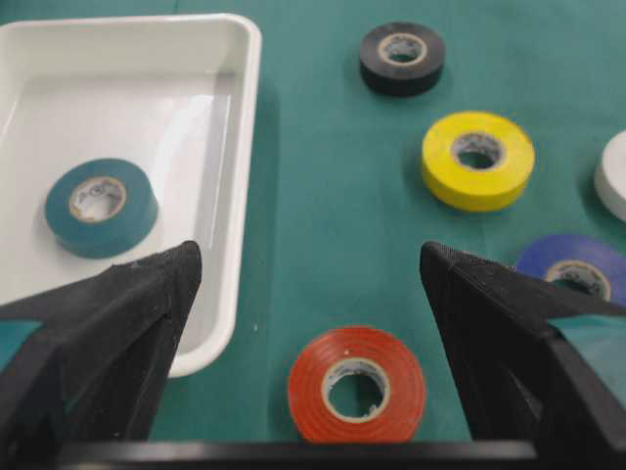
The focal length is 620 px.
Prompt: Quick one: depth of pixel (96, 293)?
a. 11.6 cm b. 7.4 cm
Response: a.

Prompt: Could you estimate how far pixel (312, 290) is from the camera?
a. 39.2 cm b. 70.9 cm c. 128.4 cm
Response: a.

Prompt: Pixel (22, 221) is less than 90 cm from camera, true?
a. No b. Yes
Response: b.

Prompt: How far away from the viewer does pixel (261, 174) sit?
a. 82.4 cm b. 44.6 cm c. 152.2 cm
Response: b.

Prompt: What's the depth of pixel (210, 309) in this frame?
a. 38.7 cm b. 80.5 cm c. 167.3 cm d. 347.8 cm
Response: a.

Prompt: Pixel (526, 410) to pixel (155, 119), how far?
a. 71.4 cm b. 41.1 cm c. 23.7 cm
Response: b.

